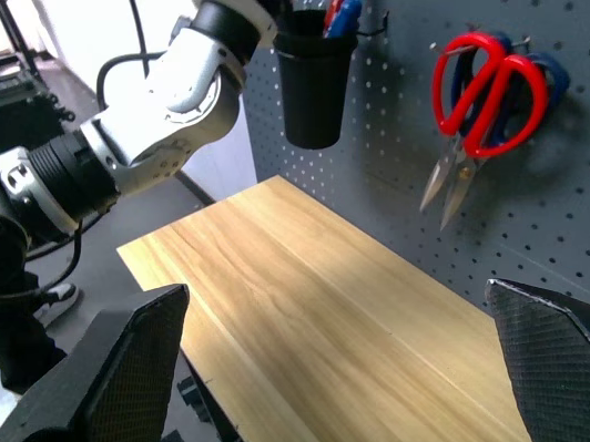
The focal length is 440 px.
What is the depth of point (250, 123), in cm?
77.3
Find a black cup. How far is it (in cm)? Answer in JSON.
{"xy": [321, 96], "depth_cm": 41.9}
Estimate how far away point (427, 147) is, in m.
0.453
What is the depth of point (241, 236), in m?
0.628
